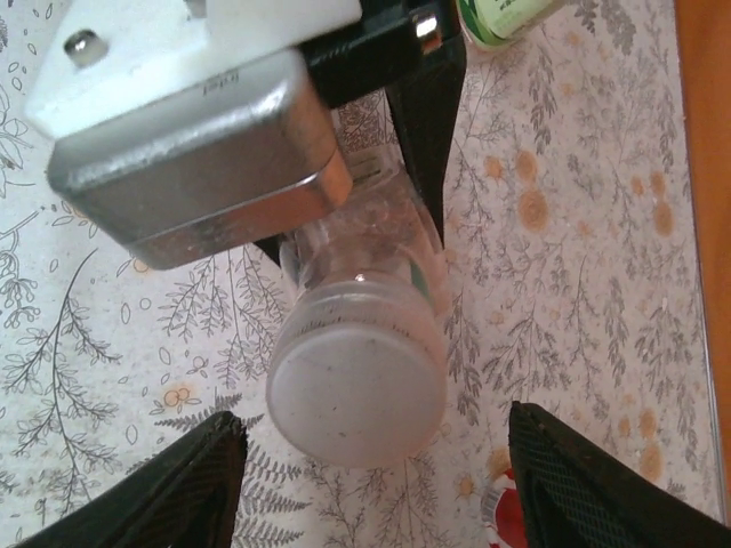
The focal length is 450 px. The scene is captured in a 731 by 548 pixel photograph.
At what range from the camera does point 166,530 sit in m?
0.063

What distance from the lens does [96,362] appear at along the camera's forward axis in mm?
237

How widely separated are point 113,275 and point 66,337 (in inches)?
1.54

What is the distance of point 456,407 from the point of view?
0.343 m

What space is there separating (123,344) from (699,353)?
579 millimetres

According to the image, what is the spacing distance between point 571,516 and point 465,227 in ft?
0.993

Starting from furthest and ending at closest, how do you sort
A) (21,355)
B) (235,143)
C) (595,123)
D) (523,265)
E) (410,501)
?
(595,123), (523,265), (410,501), (21,355), (235,143)

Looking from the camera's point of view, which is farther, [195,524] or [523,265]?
[523,265]

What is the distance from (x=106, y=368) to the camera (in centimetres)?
23.9

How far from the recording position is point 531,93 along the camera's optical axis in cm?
40.8

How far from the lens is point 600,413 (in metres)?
0.418

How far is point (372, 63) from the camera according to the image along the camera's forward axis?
64mm

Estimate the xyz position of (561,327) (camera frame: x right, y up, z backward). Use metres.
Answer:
(0.176, -0.044, -0.403)

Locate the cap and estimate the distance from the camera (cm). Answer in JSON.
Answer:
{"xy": [356, 388], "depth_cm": 9.1}

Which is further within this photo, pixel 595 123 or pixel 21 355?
pixel 595 123

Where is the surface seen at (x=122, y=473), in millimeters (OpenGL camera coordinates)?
(-133, -106, -240)

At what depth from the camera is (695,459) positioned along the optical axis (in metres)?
0.484

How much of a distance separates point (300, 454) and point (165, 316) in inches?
4.76
